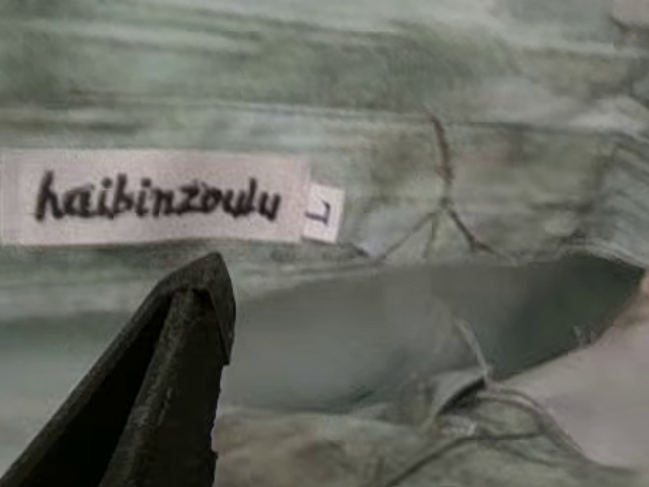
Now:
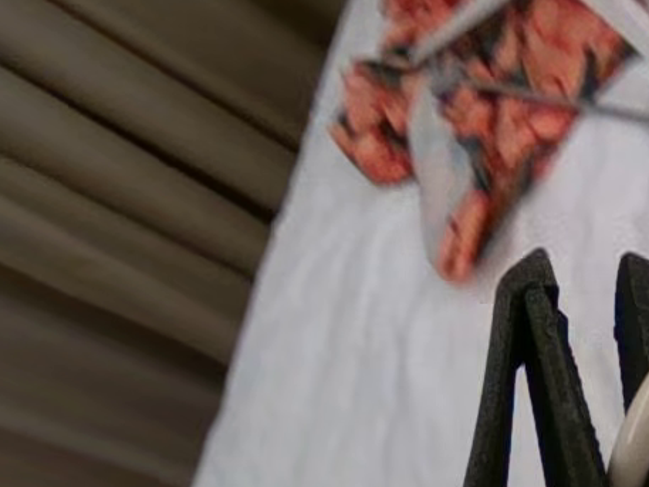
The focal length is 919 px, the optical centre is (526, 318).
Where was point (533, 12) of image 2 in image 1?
out of view
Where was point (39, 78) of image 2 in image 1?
out of view
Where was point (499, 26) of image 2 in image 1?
out of view
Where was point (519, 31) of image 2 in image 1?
out of view
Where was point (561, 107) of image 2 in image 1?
out of view
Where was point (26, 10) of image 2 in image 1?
out of view
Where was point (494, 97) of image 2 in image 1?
out of view
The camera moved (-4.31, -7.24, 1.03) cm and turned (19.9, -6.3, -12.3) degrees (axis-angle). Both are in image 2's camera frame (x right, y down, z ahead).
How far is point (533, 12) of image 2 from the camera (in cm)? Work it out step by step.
Same point in image 1: out of view, so can't triangulate
Depth ~ 84.0 cm
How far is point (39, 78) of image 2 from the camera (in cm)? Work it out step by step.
Same point in image 1: out of view, so can't triangulate
Depth ~ 139.7 cm
